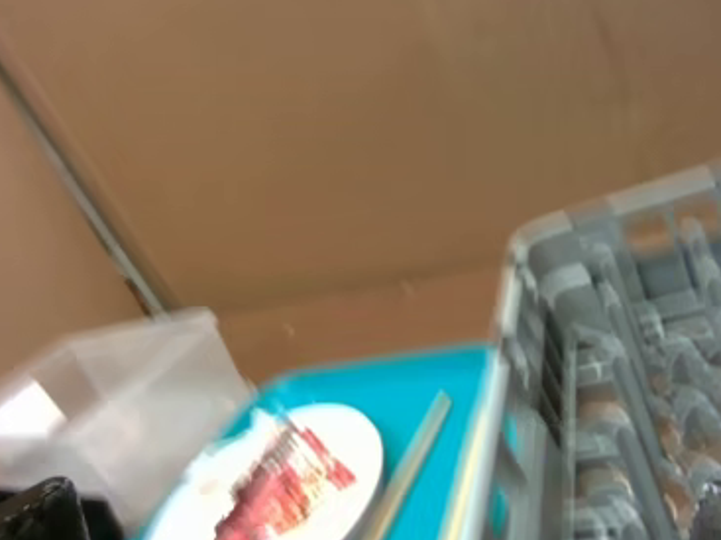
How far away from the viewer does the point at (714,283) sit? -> 41.8 centimeters
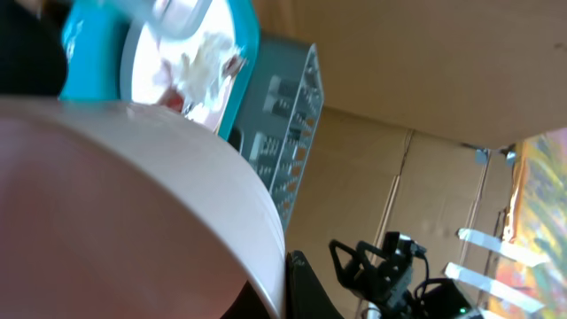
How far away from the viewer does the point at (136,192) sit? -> 9.4 centimeters
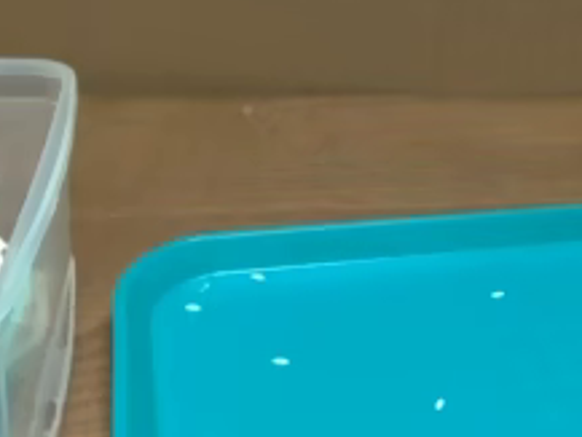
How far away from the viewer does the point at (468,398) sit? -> 35.2 centimeters
